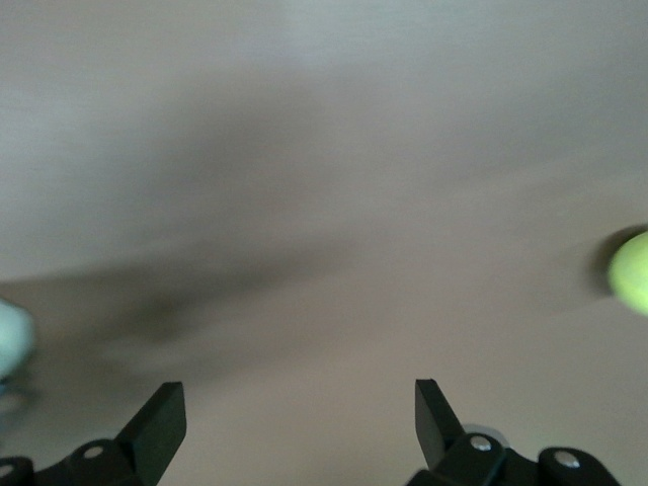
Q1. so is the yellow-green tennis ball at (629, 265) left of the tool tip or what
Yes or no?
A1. no

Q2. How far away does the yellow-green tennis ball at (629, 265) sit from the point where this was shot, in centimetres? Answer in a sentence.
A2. Seen from the camera, the yellow-green tennis ball at (629, 265) lies at a depth of 29.6 cm.

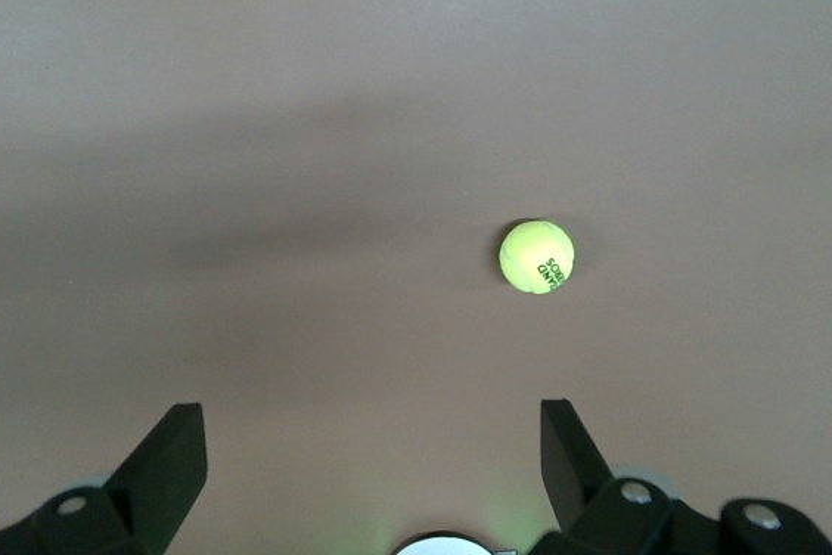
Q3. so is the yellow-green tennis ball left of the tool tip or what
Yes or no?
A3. no

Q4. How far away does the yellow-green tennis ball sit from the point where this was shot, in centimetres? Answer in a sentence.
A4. Seen from the camera, the yellow-green tennis ball lies at a depth of 51.5 cm.

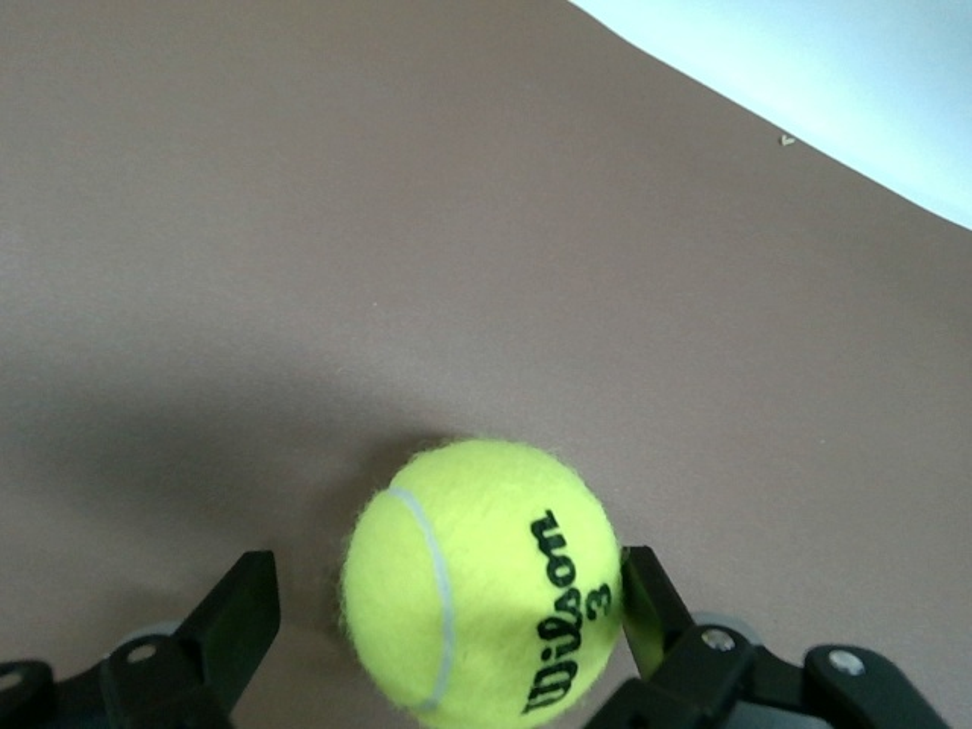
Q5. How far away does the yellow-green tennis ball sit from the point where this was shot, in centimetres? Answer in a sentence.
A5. Seen from the camera, the yellow-green tennis ball lies at a depth of 12.4 cm.

